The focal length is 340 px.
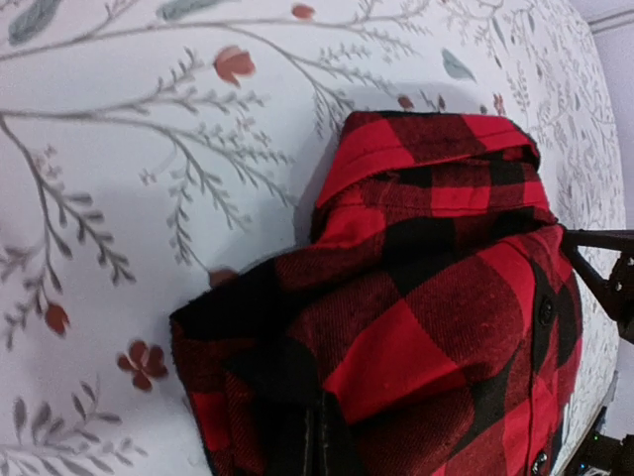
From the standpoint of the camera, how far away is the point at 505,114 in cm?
19.2

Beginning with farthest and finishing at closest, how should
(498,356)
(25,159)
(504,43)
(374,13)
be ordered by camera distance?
(504,43) → (374,13) → (498,356) → (25,159)

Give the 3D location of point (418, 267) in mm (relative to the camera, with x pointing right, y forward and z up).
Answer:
(34, 106, -11)

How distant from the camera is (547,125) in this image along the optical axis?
0.753ft

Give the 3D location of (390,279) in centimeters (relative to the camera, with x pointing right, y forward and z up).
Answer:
(2.4, 10.3, -1.4)

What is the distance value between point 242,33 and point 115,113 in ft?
0.18

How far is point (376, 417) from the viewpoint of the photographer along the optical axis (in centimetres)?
9.1

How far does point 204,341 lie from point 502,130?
154 mm

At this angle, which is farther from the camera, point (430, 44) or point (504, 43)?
point (504, 43)

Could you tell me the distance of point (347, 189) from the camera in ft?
0.36

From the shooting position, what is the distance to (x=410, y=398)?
91 mm

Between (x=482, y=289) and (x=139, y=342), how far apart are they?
113mm

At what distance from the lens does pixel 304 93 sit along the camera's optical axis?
0.12m

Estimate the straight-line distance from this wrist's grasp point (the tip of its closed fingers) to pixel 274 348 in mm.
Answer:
22

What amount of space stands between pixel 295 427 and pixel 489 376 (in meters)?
0.07

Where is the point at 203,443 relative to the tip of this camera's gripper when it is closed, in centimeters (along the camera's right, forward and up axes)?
(-3.9, 0.6, -2.3)

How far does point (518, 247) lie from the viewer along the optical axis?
121 mm

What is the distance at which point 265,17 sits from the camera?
11.2cm

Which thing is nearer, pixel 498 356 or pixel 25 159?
pixel 25 159

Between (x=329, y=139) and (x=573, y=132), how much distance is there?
307 millimetres

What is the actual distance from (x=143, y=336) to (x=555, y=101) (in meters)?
0.35

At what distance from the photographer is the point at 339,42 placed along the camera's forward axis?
127 mm

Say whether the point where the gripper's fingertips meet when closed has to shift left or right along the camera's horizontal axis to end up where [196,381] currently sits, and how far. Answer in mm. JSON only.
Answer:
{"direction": "left", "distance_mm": 37}

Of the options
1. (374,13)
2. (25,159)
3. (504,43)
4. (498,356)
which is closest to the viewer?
(25,159)

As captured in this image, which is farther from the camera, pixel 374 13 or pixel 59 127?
pixel 374 13

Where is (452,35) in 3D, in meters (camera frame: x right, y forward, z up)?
(0.083, 0.167, 0.118)

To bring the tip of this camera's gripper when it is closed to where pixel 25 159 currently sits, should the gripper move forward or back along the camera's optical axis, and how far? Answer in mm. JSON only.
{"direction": "back", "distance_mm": 19}
